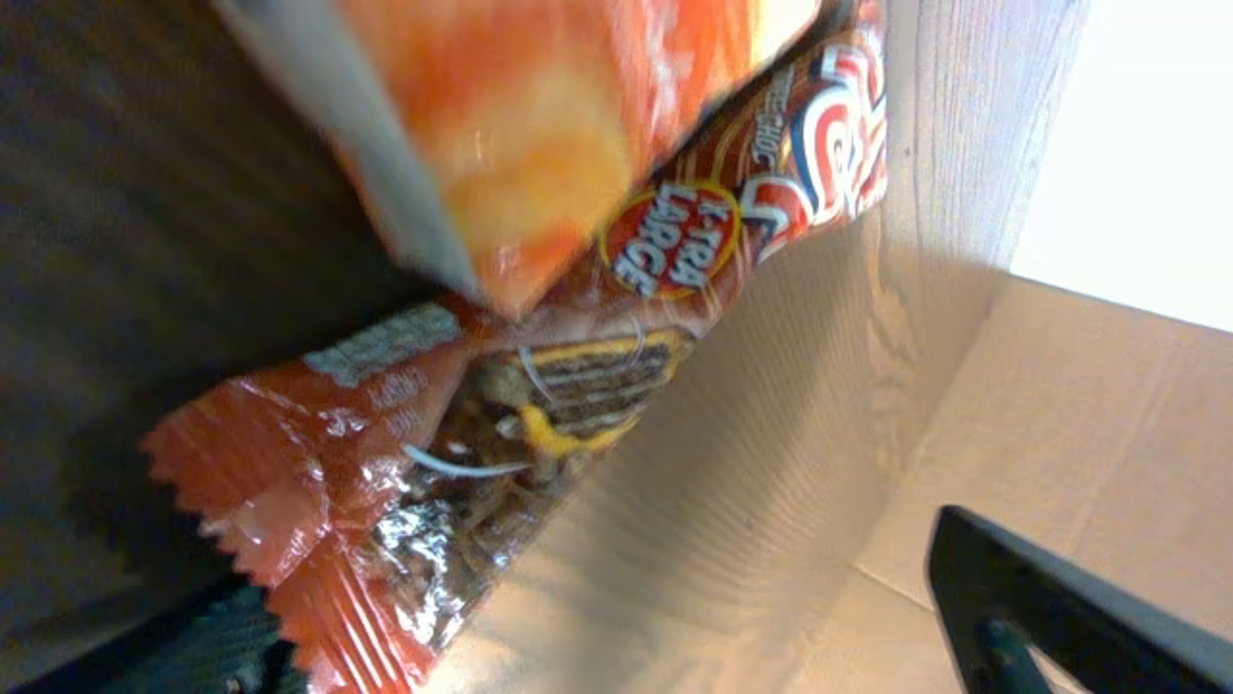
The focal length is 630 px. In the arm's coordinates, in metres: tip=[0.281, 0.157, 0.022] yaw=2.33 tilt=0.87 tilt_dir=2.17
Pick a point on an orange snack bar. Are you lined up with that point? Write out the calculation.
Orange snack bar: at (374, 463)
Where the gripper would land if lowered vertically: (458, 464)
Error right in the image: about -0.021 m
Error up in the image: about 0.024 m
Image right, in the arm's axes = (cos(yaw), sin(yaw)) = (cos(2.33), sin(2.33)) = (-0.688, 0.725)
Image up, in the arm's axes = (-sin(yaw), cos(yaw)) = (-0.725, -0.688)
Move = error right * image right + error up * image up = -0.021 * (-0.688, 0.725) + 0.024 * (-0.725, -0.688) = (-0.003, -0.032) m
Target = tip + move = (0.281, 0.157) + (-0.003, -0.032) = (0.278, 0.125) m
Distance to move = sqrt((-0.003)^2 + (-0.032)^2) = 0.032 m
Lined up (within 0.02 m)? 0.032 >= 0.02, so no
